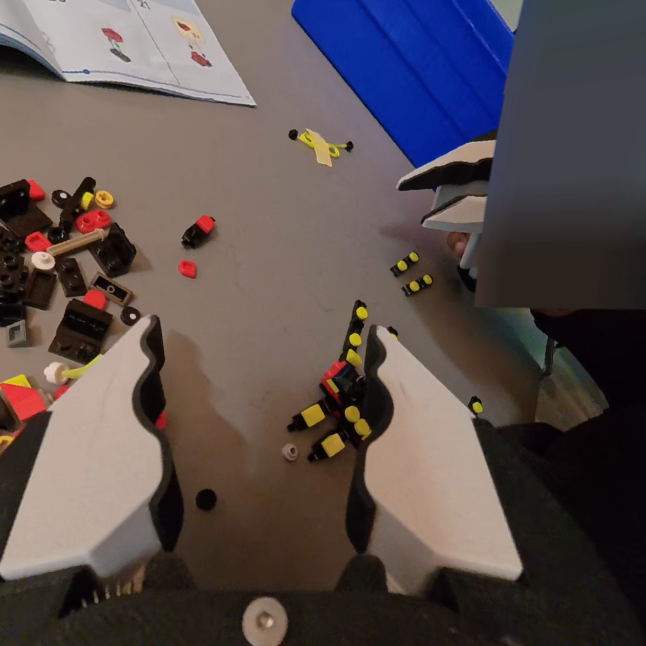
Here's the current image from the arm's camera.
Question: What's the depth to the blue bin at [399, 19]?
Answer: 0.374 metres, roughly.

Question: Which has more distance from the camera: the point at [455, 302] or the point at [319, 504]?
Answer: The point at [455, 302] is more distant.

Question: Compare the depth of the point at [380, 521] and the point at [261, 397]. Which is farther?
Answer: The more distant is the point at [261, 397].

Question: Is the small black-and-red assembly at [198, 232] out past 0.1 metres from the camera? Reply YES or NO.
Answer: YES

Question: Which is farther out, the point at [44, 563] or the point at [302, 319]?
Answer: My answer is the point at [302, 319].

Question: What depth would a depth sensor at the camera report for the point at [569, 634]?
Answer: Approximately 0.054 metres.

Question: How far is it from the small black-and-red assembly at [198, 232] over to the blue bin at [399, 19]?
Answer: roughly 0.306 metres

